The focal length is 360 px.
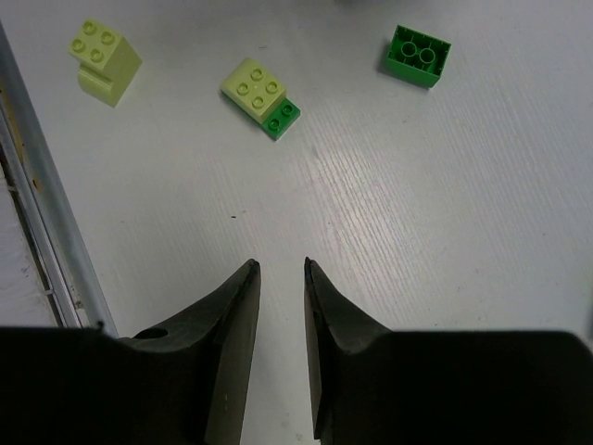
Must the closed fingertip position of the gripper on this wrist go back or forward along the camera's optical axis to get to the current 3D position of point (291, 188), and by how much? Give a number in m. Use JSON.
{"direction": "forward", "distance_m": 0.160}

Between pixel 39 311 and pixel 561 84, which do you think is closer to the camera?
pixel 39 311

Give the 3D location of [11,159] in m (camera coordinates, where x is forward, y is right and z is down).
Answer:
(0.310, -0.247, -0.059)

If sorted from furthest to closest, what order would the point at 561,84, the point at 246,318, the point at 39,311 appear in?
the point at 561,84
the point at 39,311
the point at 246,318

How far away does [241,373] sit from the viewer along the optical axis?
4.40 inches

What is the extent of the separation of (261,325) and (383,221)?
0.441 feet

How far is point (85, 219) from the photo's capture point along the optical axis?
30.4 centimetres

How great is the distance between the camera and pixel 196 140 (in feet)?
1.018

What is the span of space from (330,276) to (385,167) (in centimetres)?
10.5

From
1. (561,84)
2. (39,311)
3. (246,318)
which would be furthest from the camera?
(561,84)

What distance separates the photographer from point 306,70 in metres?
0.316

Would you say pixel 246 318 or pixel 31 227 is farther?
pixel 31 227

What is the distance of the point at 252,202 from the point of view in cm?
30.8

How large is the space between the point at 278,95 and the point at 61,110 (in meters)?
0.190

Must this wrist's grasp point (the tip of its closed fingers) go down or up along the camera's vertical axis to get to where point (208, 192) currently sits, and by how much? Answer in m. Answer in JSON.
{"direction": "up", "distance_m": 0.047}

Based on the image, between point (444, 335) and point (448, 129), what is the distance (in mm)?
321

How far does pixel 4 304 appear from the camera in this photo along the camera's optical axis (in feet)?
0.962

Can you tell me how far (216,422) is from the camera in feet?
0.255

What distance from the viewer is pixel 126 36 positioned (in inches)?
12.40

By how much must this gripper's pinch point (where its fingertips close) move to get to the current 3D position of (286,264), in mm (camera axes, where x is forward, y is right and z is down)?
(155, -2, 14)

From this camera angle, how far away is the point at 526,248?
310 millimetres

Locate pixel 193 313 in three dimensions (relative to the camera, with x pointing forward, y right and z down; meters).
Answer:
(0.090, -0.026, 0.021)

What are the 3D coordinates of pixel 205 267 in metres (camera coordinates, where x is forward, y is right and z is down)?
(0.303, -0.076, 0.033)

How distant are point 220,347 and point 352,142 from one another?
26.2 cm

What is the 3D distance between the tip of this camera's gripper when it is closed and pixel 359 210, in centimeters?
17.3

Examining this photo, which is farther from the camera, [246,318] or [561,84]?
[561,84]
